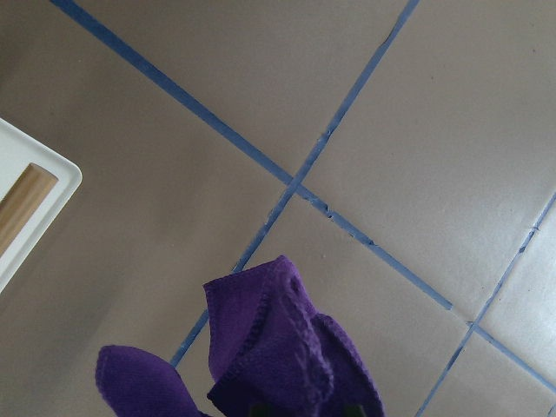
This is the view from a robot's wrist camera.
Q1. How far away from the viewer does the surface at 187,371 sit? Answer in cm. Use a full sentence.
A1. Relative to the camera, the surface at 187,371 sits at a depth of 39.2 cm.

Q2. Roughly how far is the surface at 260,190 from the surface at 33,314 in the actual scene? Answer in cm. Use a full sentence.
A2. distance from the surface at 260,190 to the surface at 33,314 is roughly 21.1 cm

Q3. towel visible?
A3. Yes

